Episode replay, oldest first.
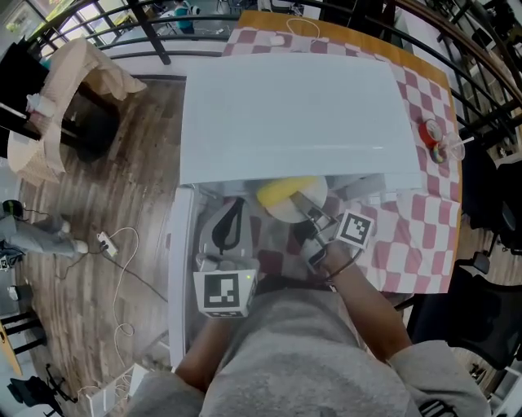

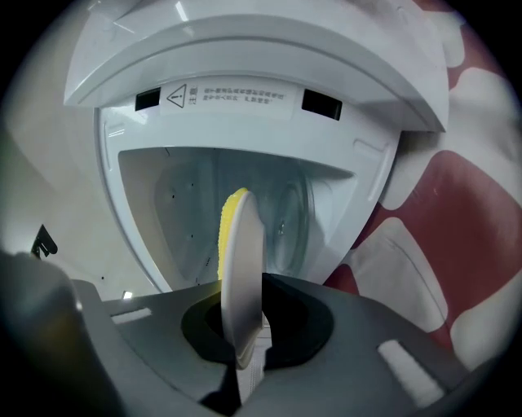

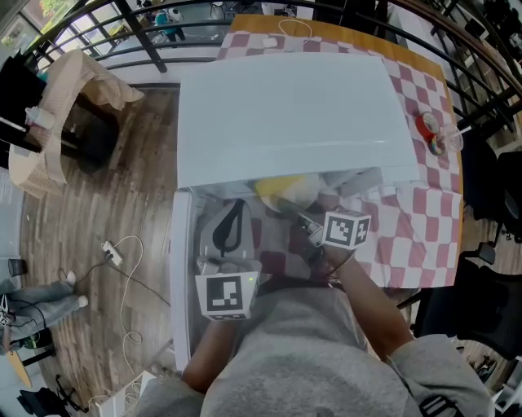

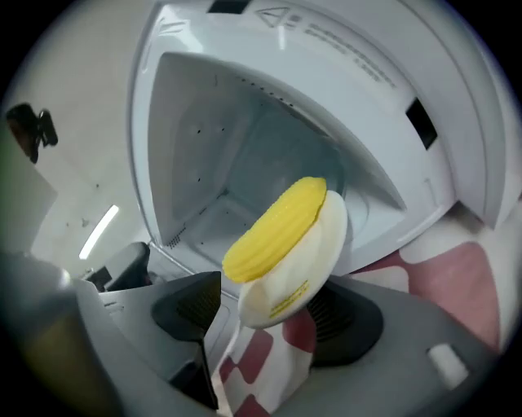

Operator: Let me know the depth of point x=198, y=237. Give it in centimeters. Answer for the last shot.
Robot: It's 26.2 centimeters away.
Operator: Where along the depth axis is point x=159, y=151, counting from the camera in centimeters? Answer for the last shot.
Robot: Approximately 8.8 centimeters.
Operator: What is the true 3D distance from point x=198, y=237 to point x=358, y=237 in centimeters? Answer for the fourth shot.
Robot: Close to 28.8 centimeters.
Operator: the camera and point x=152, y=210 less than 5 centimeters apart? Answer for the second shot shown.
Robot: Nope.
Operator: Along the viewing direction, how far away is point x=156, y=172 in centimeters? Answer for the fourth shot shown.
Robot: Maybe 9.8 centimeters.
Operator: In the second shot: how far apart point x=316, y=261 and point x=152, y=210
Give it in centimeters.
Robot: Straight line: 19.0 centimeters.
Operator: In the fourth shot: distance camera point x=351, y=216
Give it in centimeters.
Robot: Maybe 9.8 centimeters.
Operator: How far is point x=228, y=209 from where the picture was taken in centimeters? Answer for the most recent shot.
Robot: Maybe 36.9 centimeters.
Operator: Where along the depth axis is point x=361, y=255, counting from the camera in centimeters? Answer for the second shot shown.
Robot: Close to 10.5 centimeters.
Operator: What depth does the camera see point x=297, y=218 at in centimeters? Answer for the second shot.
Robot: Roughly 16.8 centimeters.
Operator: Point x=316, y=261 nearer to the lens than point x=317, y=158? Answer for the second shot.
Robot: Nope.
